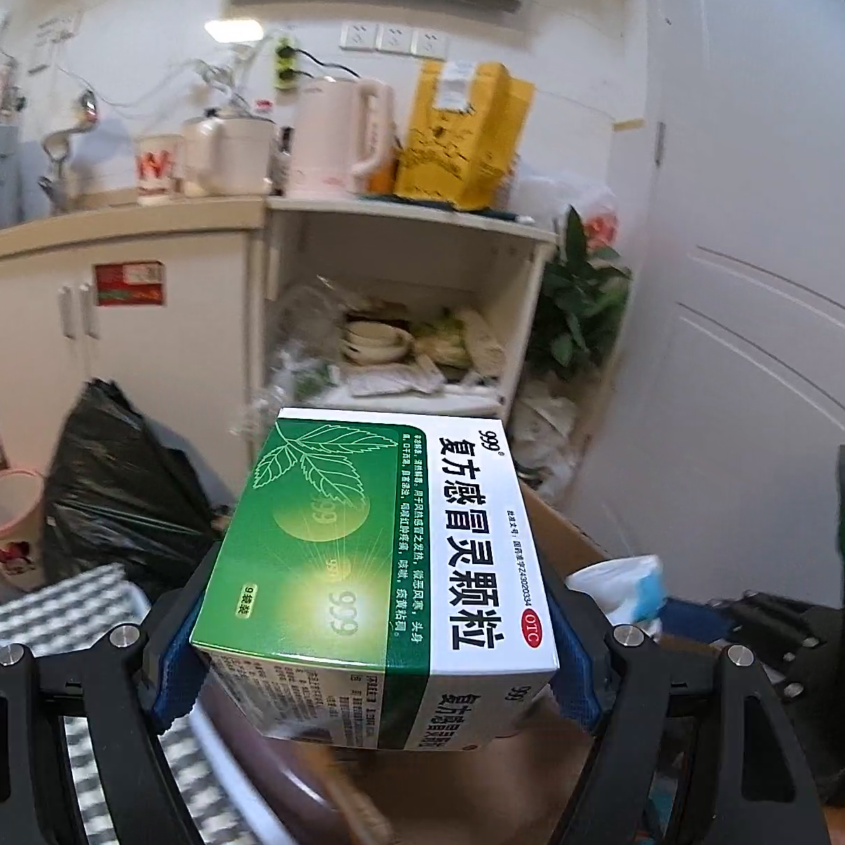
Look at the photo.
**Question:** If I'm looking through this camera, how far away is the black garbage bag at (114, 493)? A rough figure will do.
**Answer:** 0.67m

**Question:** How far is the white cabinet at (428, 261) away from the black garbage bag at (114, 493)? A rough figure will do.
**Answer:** 0.88m

